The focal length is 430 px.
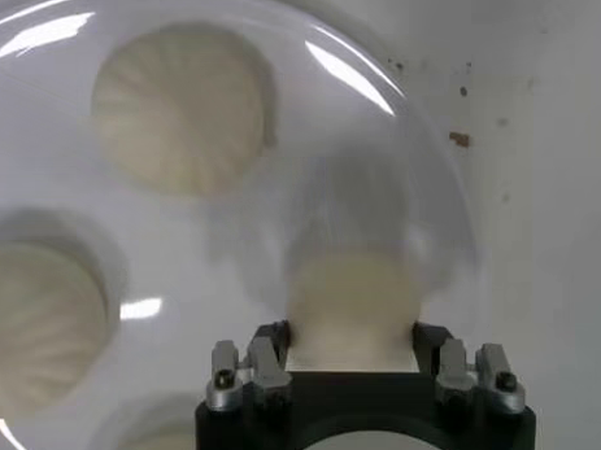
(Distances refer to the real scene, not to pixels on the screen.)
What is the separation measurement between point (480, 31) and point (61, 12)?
23.1cm

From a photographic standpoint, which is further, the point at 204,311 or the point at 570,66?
the point at 570,66

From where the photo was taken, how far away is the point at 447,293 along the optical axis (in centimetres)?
24.7

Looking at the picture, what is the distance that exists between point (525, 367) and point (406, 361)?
0.334ft

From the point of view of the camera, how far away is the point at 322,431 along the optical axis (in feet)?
0.439

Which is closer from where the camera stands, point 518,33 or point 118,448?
point 118,448

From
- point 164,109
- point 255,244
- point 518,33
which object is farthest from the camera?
point 518,33

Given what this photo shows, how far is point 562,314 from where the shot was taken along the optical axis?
0.881ft

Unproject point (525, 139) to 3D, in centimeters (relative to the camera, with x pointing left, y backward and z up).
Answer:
(-14.5, -26.4, 5.5)

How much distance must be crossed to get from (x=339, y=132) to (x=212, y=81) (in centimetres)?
7.2

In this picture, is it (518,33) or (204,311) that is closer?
(204,311)

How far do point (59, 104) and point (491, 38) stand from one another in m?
0.249

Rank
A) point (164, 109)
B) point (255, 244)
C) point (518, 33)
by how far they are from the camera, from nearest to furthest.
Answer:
1. point (164, 109)
2. point (255, 244)
3. point (518, 33)

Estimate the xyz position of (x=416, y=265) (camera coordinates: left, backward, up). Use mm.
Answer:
(-69, -248, -24)

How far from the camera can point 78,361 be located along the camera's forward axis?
204 mm

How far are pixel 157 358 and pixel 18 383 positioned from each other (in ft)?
0.200

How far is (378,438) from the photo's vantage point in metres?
0.127

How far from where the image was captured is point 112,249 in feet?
0.747

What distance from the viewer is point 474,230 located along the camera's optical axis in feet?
0.795

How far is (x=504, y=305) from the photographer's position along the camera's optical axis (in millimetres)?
263

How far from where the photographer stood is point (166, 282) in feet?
0.762

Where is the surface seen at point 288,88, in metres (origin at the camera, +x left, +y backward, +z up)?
(0.006, -0.230, 0.073)

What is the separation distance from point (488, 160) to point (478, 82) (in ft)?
0.161
